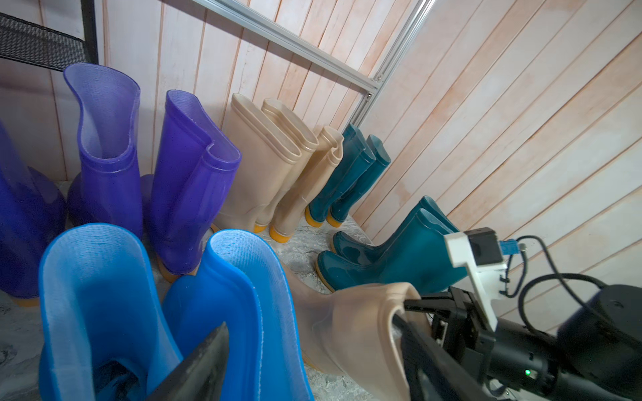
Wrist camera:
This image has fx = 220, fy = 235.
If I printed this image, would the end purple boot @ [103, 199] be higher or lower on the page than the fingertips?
higher
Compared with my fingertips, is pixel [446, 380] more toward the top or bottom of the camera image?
bottom
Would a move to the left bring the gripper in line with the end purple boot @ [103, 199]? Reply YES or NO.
YES
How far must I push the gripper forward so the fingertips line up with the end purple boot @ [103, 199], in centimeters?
~13.6 cm
